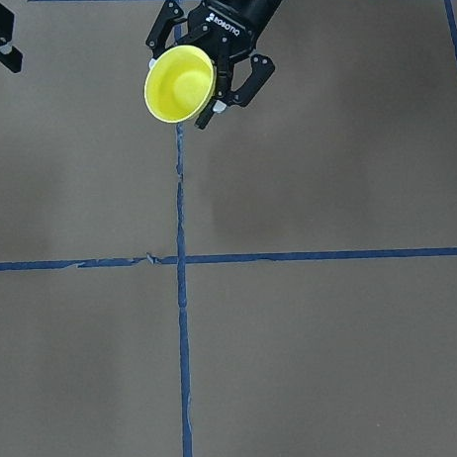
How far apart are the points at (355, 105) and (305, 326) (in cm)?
31.4
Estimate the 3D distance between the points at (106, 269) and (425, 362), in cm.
39.3
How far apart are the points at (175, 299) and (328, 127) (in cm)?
31.0
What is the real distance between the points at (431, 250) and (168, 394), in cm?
36.5
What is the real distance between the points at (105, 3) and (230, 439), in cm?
61.7
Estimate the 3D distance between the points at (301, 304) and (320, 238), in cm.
8.7
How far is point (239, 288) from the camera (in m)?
0.82
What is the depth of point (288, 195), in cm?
87.7
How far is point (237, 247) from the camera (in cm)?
84.4
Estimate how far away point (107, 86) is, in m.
0.93
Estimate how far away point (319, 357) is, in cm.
79.1
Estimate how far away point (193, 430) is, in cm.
75.3
